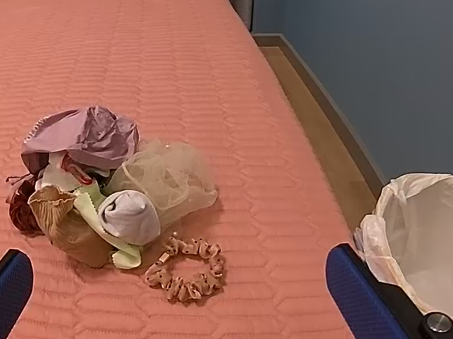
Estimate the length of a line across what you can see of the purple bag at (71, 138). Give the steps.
Physical span ≈ 12.4 cm
Edges: (24, 141), (137, 136)
Span in pixels = √((137 − 24)² + (141 − 136)²) = 113 px
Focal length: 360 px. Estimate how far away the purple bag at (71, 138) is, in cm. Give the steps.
Distance from the camera = focal length × physical span / span in pixels = 360 × 12.4 / 113 = 39.5 cm
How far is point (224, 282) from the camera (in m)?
0.34
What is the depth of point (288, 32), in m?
1.72
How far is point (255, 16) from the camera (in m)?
1.79
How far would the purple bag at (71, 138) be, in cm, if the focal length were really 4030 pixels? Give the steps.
Distance from the camera = focal length × physical span / span in pixels = 4030 × 12.4 / 113 = 442.2 cm
